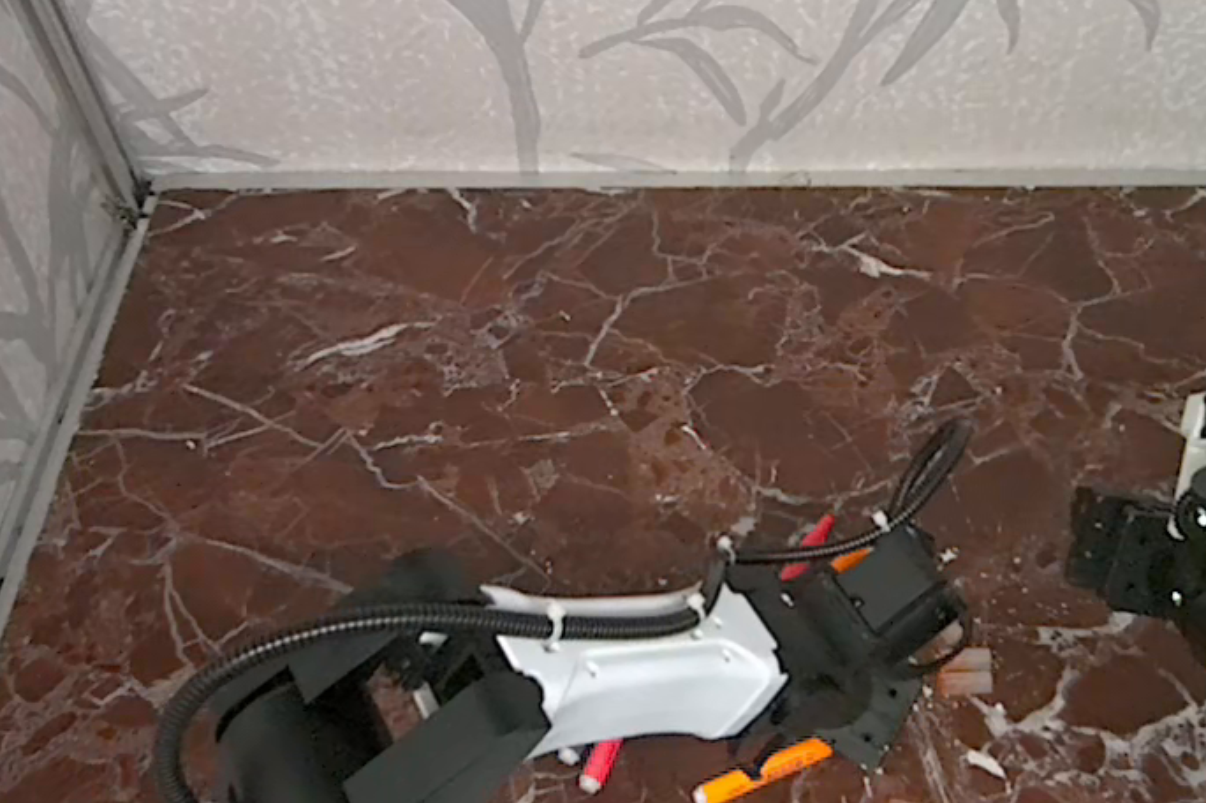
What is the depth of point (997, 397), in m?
1.09
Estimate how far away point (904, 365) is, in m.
1.11
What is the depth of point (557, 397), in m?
1.09
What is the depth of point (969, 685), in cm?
91.4
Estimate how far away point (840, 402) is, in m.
1.09
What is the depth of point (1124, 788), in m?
0.88
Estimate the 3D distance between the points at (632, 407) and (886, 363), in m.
0.22
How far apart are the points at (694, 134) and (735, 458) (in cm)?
35.0
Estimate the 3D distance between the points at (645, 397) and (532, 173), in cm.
30.8
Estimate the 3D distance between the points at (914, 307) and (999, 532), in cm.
23.3
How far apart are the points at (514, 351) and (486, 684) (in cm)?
64.2
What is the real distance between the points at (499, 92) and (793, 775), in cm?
65.7
